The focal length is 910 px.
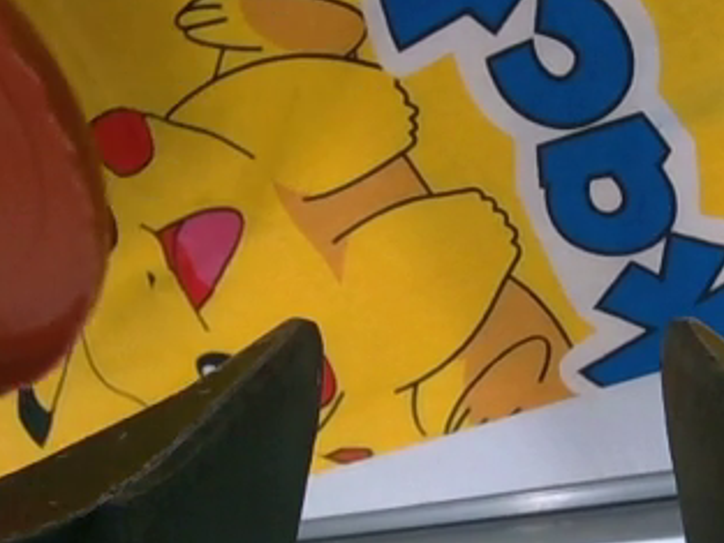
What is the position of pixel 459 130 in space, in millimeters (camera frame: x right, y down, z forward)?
(32, -47, 298)

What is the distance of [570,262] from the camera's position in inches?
11.91

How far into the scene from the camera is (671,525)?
0.34m

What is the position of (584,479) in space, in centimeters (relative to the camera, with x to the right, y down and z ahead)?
(8.7, 8.1, 35.1)

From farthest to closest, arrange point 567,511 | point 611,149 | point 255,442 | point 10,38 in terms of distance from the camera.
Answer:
point 567,511, point 611,149, point 10,38, point 255,442

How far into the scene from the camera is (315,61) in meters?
0.31

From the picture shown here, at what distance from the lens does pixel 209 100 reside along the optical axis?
0.34m

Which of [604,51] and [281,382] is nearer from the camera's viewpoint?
[281,382]

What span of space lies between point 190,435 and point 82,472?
0.040 feet

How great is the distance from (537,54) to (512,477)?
17.9 cm

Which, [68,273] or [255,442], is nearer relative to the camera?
[255,442]

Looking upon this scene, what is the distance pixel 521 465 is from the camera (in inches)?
14.25

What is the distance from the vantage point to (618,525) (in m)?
0.35

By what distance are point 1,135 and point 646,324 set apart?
0.21 metres

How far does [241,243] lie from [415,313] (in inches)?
2.96

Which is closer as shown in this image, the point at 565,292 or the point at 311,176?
the point at 565,292

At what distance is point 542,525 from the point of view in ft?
1.23

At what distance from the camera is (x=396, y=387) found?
36.8 centimetres

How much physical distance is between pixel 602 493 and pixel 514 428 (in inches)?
1.70

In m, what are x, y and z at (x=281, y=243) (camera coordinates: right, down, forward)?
(-0.030, -0.011, 0.358)

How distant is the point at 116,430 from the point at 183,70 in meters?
0.26

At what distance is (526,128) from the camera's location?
28.6cm

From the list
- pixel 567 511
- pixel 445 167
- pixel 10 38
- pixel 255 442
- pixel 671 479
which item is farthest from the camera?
pixel 567 511
